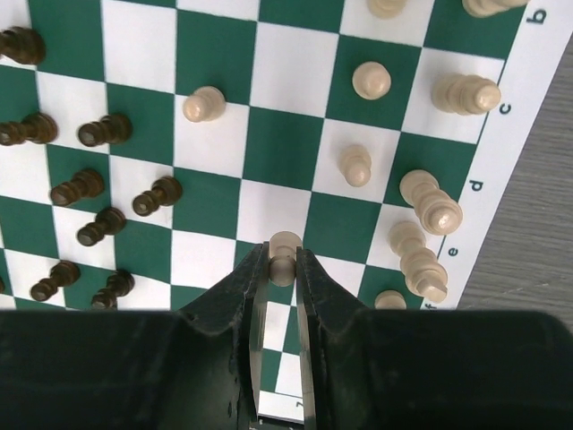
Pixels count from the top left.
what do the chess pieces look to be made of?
Wood, by the look of it

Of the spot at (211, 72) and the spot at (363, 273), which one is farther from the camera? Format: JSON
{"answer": "spot at (363, 273)"}

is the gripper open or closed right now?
It's nearly closed, with only a narrow gap between the fingers.

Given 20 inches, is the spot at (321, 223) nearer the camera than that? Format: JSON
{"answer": true}

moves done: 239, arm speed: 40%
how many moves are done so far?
239 moves

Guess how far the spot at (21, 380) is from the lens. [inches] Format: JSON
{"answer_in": 1.2}

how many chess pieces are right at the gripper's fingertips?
There is one, a light-coloured piece.

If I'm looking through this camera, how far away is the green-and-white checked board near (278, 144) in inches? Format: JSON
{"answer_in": 6.9}

